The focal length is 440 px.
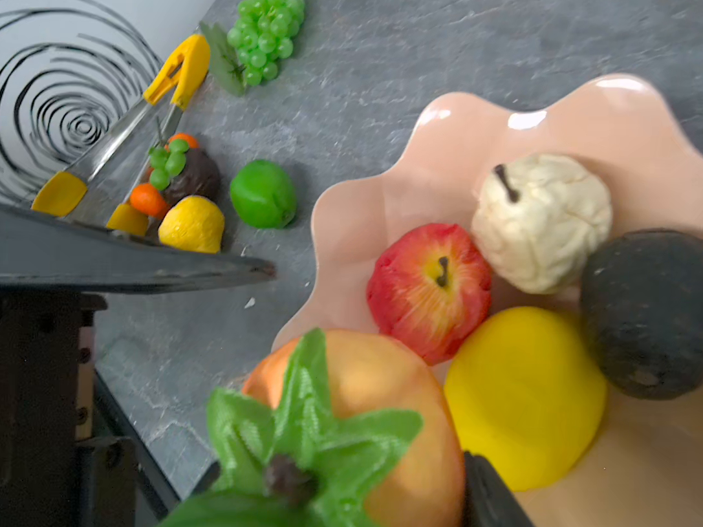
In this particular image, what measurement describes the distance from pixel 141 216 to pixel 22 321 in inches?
13.60

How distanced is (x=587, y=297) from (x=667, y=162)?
0.09m

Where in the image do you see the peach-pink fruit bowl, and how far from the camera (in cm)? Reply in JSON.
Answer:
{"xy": [612, 97], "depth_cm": 22.0}

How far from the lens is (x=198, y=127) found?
0.50 meters

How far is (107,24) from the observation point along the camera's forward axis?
0.58m

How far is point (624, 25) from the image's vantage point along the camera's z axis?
0.30 metres

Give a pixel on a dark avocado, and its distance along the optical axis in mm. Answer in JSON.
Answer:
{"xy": [658, 310], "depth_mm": 161}

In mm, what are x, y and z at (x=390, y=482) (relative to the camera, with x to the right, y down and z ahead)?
(7, 35, 77)

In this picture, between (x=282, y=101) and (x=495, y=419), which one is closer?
(x=495, y=419)

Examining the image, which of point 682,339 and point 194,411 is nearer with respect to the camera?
point 682,339

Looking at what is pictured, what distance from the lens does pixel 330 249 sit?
0.28m

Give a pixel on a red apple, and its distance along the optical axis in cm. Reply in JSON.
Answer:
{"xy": [427, 286], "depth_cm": 21.5}

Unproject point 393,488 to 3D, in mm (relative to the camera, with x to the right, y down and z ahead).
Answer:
(7, 36, 77)

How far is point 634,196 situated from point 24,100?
679mm

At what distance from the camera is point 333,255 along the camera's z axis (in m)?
0.28

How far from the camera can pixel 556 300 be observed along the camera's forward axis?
0.23 metres

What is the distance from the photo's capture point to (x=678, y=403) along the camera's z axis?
203 mm

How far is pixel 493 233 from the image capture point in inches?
8.29

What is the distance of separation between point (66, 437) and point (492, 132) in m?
0.25

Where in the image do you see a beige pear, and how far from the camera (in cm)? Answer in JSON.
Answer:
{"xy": [542, 219], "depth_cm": 18.4}

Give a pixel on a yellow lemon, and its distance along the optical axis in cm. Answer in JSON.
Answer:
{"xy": [524, 410], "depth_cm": 19.1}
